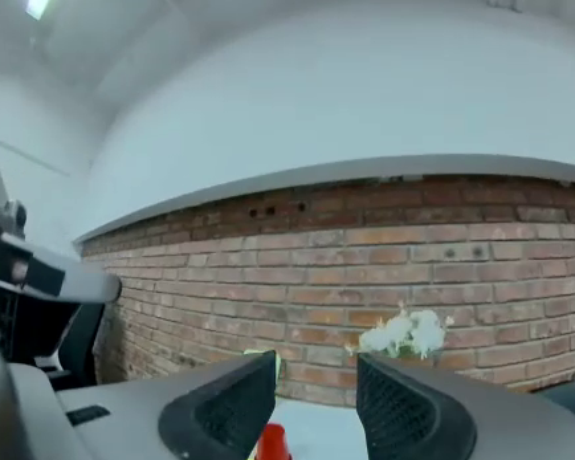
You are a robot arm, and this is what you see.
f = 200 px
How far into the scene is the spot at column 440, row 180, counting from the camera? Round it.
Around 51 centimeters.
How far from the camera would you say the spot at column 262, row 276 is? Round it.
It's 65 centimeters away.
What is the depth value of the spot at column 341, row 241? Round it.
The spot at column 341, row 241 sits about 58 centimeters away.
